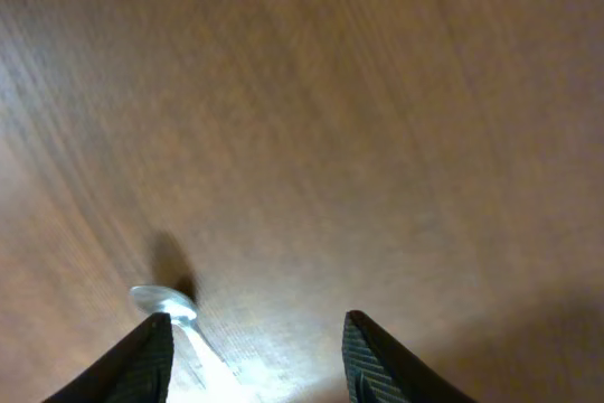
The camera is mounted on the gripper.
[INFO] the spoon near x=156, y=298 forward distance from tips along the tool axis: 8.3 centimetres
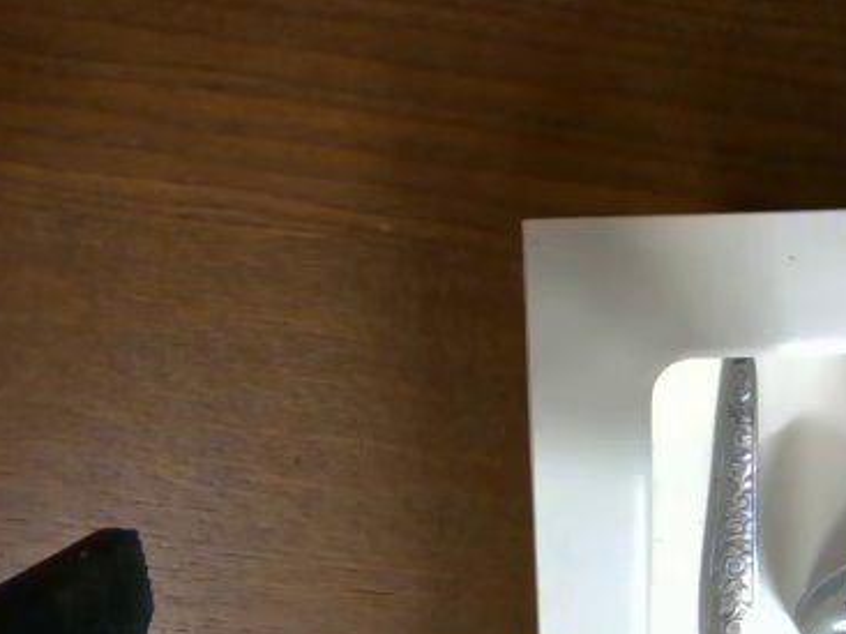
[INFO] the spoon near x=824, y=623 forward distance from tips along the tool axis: 4.9 centimetres
